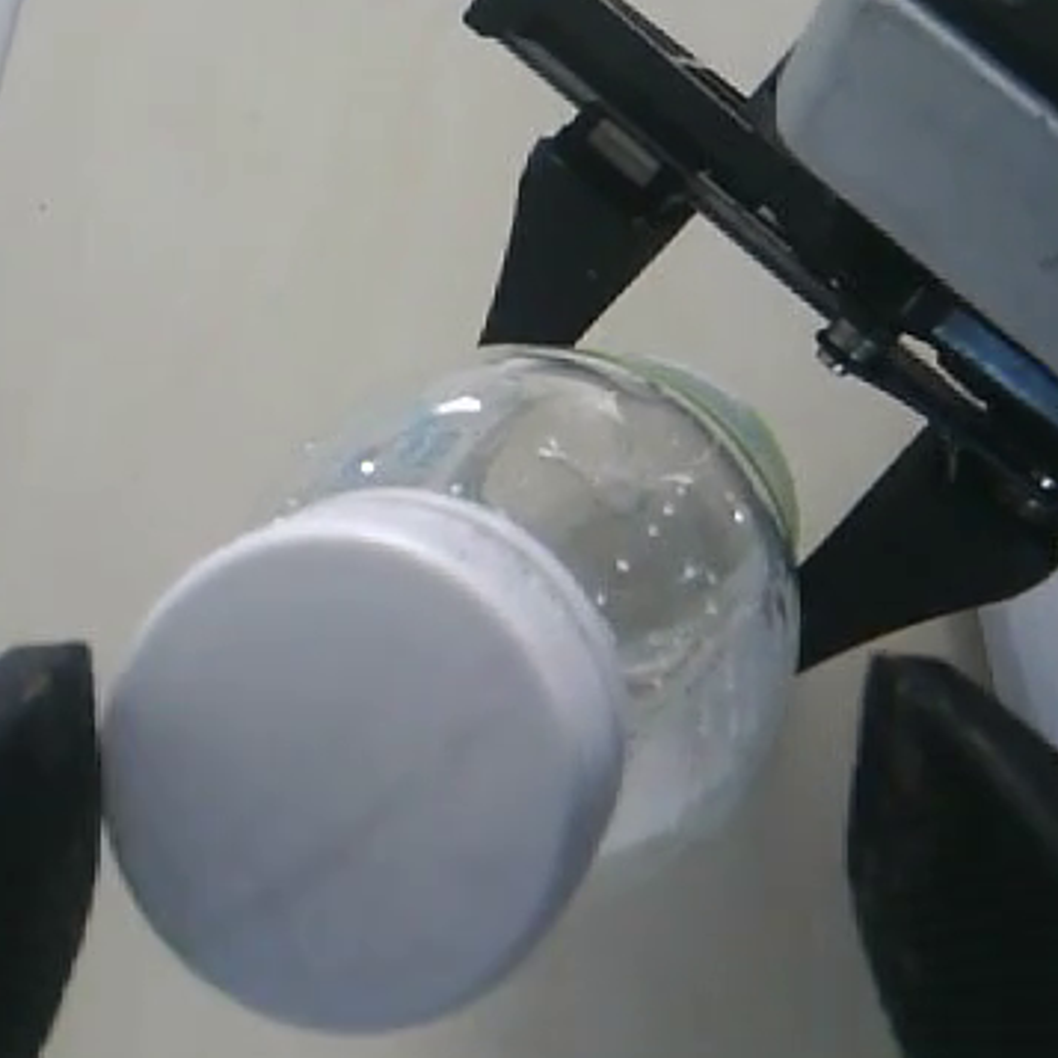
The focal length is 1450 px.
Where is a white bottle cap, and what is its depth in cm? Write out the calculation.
Position in the image: (366, 724)
Endpoints: (174, 948), (558, 564)
Span in the image = sqrt((558 - 174)^2 + (948 - 564)^2) = 543 px
Physical span: about 4.0 cm
Depth = focal length * physical span / span in the image = 1450 * 4.0 / 543 = 10.7 cm
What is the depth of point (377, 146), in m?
0.41
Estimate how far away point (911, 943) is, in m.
0.11
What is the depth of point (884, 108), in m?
0.16
